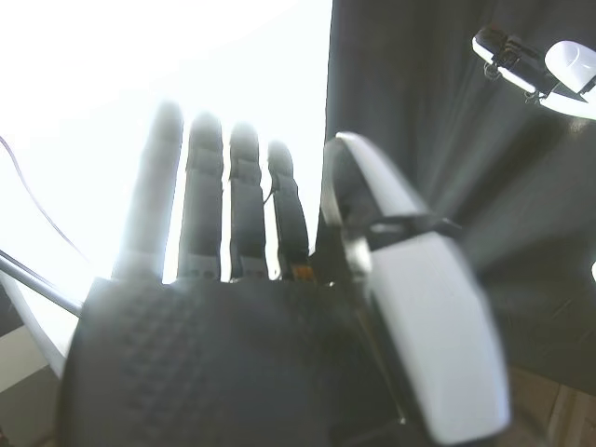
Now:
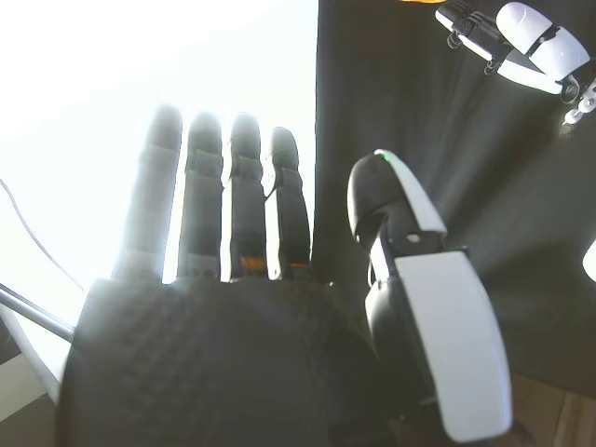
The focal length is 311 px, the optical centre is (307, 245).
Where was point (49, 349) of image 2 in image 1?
[53, 321]
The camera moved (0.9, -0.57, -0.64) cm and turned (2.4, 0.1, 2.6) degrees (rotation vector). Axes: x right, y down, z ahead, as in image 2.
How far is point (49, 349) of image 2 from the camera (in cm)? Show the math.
In image 1: (53, 321)
Lens distortion: too large to triangulate
Estimated depth ≈ 36.2 cm
